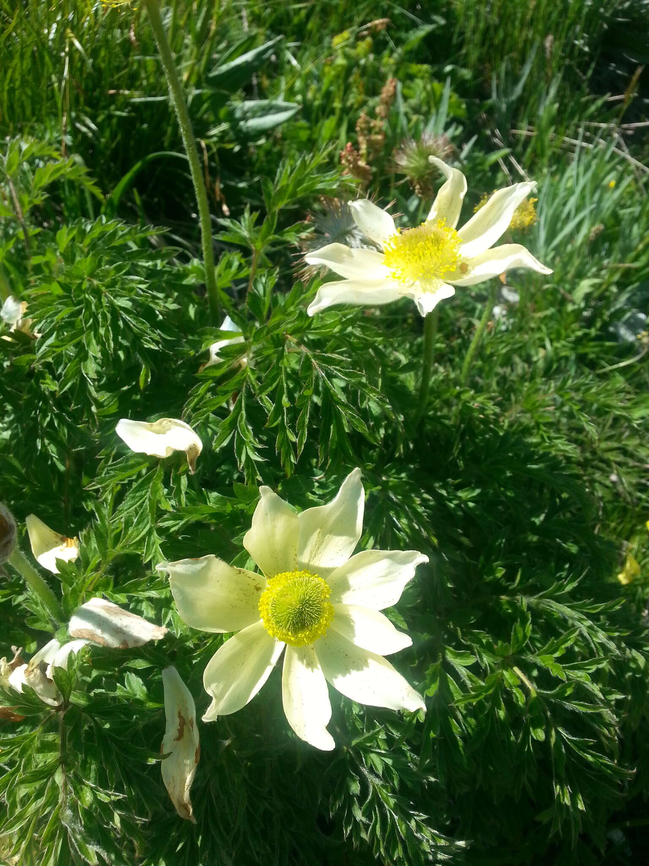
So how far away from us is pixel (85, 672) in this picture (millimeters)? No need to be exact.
224 millimeters
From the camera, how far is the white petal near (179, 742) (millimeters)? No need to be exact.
220 millimeters
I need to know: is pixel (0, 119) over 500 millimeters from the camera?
no
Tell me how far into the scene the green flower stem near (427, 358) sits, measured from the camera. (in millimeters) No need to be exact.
262 millimeters
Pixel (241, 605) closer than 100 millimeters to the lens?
no
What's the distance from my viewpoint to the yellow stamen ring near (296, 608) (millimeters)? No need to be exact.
218 millimeters
